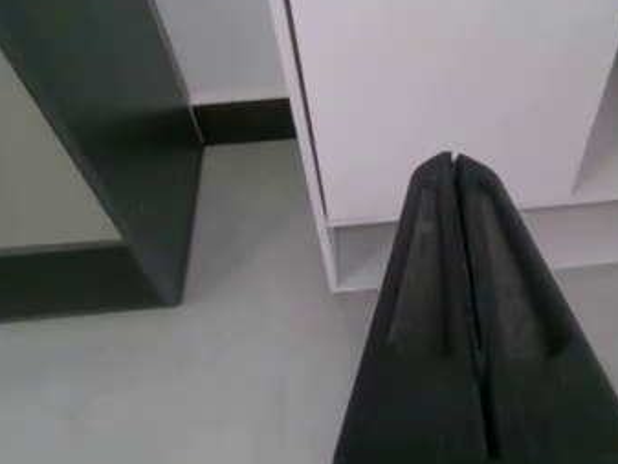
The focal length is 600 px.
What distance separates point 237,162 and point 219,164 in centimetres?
2.9

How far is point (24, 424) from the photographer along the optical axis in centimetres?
77.7

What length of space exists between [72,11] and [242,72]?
13.08 inches

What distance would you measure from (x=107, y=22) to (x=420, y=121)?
1.180ft

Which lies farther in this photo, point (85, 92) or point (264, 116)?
point (264, 116)

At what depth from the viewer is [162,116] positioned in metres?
0.818

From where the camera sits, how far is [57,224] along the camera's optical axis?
67.1 centimetres

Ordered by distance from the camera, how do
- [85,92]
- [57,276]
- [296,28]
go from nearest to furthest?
[296,28]
[85,92]
[57,276]

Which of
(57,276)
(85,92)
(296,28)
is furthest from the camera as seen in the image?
(57,276)

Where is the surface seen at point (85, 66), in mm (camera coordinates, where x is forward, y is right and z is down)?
(608, -213, -161)

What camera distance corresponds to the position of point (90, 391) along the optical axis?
31.03 inches

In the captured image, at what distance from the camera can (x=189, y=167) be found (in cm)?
91.2

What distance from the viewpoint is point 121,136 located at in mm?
684

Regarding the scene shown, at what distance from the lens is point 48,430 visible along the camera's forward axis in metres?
0.768

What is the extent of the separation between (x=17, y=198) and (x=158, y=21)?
0.322 metres

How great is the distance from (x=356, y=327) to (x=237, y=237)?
229 millimetres

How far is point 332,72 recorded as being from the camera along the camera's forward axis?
0.509 meters

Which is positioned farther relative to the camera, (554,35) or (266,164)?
(266,164)

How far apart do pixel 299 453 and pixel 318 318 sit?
17.3cm

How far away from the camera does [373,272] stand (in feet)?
2.670

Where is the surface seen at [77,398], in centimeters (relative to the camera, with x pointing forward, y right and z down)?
(78.4, -27.5, 20.2)

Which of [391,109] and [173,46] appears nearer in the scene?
[391,109]

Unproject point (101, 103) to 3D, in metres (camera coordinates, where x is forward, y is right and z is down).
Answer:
(0.639, -0.207, -0.131)
